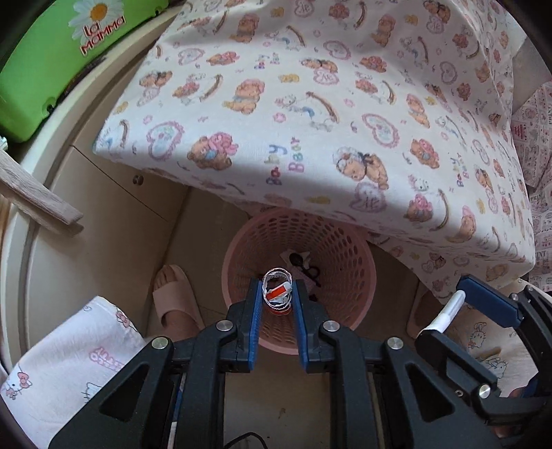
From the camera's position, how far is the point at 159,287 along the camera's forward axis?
0.46 meters

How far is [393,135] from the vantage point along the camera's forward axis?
140mm

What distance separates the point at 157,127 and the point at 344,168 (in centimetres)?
14.2

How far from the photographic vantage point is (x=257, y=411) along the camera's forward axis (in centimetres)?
42.9

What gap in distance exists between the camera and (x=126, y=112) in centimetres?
14.0

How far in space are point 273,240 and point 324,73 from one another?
35.0cm

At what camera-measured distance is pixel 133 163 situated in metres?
0.14

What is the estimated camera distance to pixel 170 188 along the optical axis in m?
0.46

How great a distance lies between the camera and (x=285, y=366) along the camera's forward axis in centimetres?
46.7

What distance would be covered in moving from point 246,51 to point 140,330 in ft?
2.01

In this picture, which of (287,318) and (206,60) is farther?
(287,318)

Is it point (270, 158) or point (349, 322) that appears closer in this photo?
point (270, 158)

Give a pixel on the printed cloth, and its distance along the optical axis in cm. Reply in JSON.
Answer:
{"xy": [345, 103], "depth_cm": 14.6}

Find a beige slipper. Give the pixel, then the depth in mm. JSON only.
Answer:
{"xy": [176, 297], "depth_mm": 443}

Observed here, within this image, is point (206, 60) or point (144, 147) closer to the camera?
point (144, 147)

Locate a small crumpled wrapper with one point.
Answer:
[276,290]

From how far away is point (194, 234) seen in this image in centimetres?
54.7

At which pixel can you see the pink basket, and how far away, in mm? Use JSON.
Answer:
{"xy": [358, 276], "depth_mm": 357}

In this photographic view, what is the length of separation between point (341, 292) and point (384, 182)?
0.33m

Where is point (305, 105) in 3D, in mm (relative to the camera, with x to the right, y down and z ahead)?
(24, -97, 142)

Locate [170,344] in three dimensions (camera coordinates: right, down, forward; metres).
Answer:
(-0.038, 0.042, 0.063)

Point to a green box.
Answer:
(52, 69)
